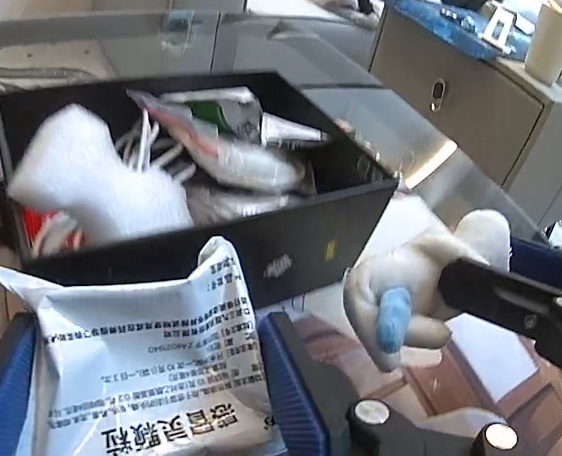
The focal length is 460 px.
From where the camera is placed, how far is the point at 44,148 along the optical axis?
0.454ft

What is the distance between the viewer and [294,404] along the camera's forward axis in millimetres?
93

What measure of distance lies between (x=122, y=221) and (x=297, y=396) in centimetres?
10.2

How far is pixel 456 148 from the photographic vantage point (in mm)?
468

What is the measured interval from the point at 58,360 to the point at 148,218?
83 millimetres

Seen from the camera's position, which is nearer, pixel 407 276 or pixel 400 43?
pixel 407 276

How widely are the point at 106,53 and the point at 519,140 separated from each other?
66.1 cm

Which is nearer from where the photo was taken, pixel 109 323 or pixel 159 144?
pixel 109 323

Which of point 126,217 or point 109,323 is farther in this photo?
point 126,217

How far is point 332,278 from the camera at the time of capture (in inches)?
10.20

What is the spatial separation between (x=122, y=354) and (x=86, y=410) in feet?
0.057

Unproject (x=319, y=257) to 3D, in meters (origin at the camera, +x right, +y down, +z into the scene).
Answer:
(0.019, 0.015, 0.233)

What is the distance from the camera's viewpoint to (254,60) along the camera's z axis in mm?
507

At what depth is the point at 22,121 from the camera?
0.207 metres

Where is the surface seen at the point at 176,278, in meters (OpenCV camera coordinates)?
(-0.041, 0.020, 0.178)

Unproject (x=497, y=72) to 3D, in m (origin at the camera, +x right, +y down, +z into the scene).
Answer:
(0.393, -0.253, 0.714)

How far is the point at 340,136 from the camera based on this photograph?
0.252m

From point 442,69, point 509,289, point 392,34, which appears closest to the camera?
point 509,289

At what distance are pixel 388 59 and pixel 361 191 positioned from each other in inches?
31.47

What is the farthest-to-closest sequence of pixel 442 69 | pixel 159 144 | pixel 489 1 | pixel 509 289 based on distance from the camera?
pixel 489 1, pixel 442 69, pixel 159 144, pixel 509 289

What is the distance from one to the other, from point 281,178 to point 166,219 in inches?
3.41

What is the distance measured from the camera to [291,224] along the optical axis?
0.649ft

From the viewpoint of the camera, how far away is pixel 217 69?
1.550 feet
